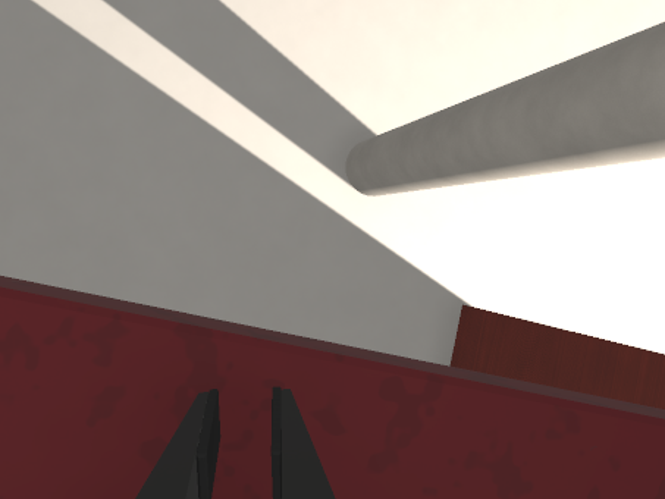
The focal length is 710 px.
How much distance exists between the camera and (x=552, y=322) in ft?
3.969

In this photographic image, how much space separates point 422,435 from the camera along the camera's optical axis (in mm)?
195

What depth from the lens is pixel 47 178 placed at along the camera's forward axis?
1.000 m

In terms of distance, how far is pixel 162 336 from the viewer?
0.579 ft

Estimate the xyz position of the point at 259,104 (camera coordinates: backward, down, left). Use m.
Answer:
(-1.074, -0.221, 0.112)

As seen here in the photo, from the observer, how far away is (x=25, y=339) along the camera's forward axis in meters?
0.168

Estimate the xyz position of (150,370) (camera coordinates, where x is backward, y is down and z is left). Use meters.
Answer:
(-0.176, 0.030, 0.045)

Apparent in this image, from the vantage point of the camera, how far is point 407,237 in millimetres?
1141

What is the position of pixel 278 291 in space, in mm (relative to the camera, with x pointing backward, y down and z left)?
(-1091, 63, 83)

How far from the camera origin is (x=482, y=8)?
45.75 inches

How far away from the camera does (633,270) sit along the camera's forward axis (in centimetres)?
124.6

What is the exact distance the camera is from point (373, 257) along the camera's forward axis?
3.699 feet
